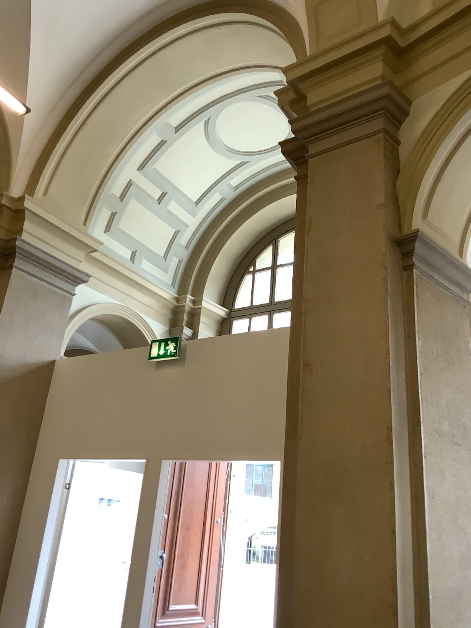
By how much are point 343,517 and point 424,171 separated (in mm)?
2142

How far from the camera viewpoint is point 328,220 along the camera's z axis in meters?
3.40

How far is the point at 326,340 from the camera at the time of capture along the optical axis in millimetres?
3092

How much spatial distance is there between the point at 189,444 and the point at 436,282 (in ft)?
8.28

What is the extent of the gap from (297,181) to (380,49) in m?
1.09

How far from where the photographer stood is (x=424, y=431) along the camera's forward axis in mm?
2877

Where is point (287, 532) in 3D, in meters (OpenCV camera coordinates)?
(0.28, 1.22, 2.90)

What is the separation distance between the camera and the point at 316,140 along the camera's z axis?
3.65 m

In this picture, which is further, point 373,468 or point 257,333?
point 257,333

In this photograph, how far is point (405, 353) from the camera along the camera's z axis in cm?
287

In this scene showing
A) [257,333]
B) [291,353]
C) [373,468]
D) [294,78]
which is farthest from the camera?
[257,333]

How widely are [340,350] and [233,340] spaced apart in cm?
185

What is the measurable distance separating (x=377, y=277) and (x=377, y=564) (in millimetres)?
1518

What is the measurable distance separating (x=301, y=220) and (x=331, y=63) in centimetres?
123

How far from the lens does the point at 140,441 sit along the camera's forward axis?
16.0ft

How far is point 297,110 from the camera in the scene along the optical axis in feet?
12.6

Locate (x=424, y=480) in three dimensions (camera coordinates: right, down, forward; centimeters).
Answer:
(100, 90, 278)

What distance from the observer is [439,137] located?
3.28 meters

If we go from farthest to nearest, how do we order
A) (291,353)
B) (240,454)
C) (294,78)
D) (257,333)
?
(257,333) → (240,454) → (294,78) → (291,353)

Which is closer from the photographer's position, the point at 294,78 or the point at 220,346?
the point at 294,78

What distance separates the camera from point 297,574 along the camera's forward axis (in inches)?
108

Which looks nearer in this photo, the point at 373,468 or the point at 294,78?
the point at 373,468

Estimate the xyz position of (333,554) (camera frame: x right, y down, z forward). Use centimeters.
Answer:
(48, 121, 260)
